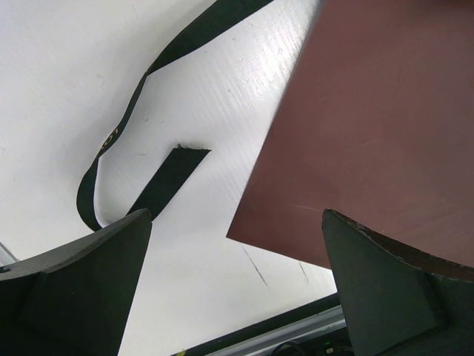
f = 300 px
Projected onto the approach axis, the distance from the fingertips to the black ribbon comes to 139 mm.
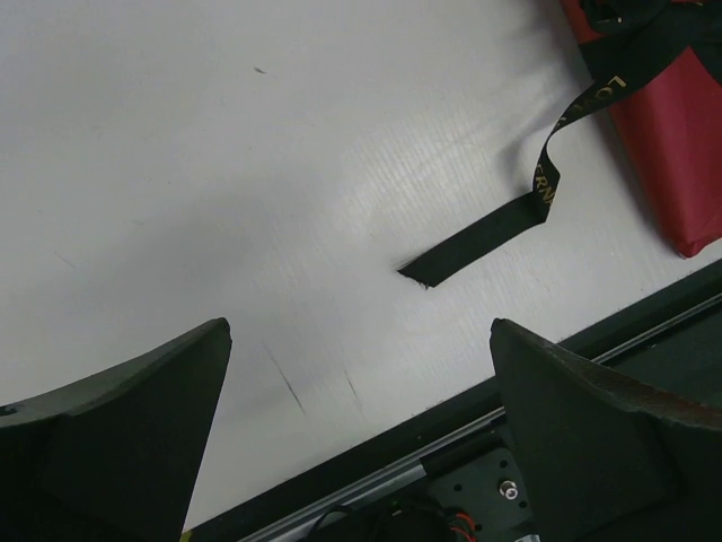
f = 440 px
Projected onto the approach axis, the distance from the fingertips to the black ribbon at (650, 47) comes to 184 mm.
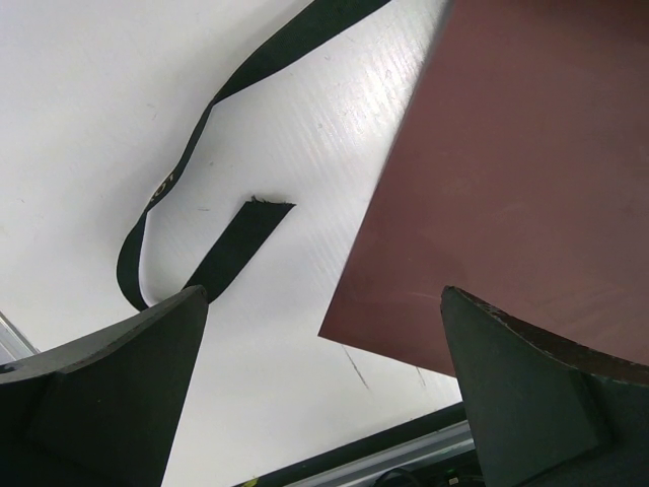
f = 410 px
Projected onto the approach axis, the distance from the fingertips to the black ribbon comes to 148 mm.
